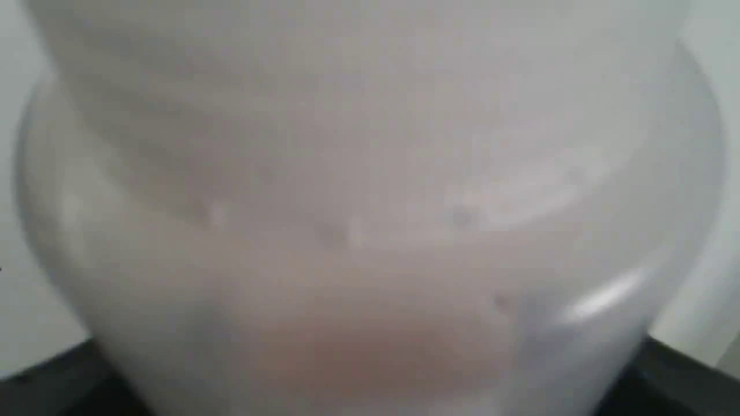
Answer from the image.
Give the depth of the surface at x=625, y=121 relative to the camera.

11.0 inches.

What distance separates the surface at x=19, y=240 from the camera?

8.4 inches.

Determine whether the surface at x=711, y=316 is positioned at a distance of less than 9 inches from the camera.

Yes.

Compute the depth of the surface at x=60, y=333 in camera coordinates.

7.3 inches.

